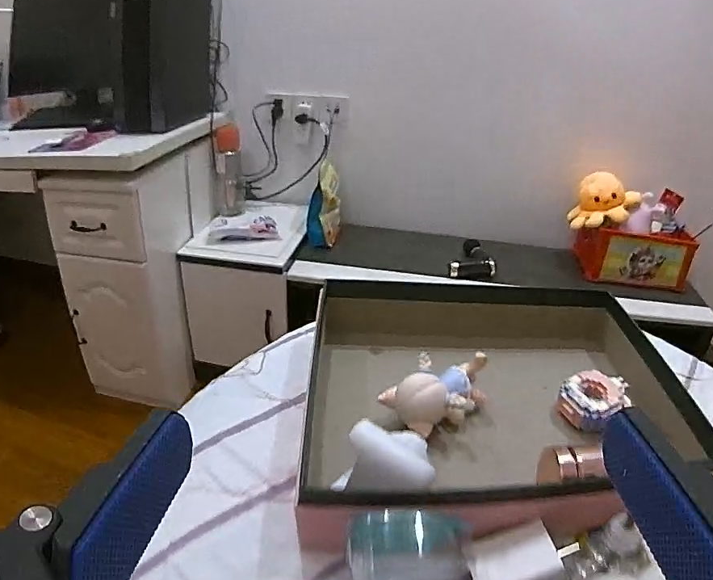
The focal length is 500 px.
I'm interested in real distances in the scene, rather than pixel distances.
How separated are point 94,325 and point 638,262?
148.7cm

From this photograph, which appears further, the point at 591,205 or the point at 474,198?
the point at 474,198

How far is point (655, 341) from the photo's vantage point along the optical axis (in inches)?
18.24

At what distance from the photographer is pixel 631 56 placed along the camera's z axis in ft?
3.756

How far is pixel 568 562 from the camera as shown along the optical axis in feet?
0.813

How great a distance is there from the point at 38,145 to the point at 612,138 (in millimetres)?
1613

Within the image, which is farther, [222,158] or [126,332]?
[222,158]

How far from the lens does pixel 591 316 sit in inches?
17.83

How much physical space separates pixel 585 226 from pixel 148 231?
110.5 cm

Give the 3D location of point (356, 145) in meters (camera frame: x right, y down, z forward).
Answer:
(-0.003, -0.420, 1.413)

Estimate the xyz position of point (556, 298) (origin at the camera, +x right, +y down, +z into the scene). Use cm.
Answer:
(19.1, 0.9, 44.8)

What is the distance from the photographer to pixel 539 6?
3.723 feet

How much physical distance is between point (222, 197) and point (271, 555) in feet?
4.192

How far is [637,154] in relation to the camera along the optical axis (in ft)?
4.177

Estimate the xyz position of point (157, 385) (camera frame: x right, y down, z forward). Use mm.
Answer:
(-549, 266, 1280)

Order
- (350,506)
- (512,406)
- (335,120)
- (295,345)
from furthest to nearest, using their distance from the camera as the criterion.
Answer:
1. (335,120)
2. (295,345)
3. (512,406)
4. (350,506)

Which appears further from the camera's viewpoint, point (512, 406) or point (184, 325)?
point (184, 325)

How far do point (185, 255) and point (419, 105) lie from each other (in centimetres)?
76.0

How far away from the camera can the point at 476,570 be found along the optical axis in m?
0.237

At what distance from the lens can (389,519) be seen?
0.236 metres

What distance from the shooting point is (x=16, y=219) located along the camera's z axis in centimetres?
175.9

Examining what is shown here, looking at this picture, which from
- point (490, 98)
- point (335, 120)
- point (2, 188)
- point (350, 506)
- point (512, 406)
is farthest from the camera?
point (335, 120)

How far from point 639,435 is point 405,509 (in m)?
0.179
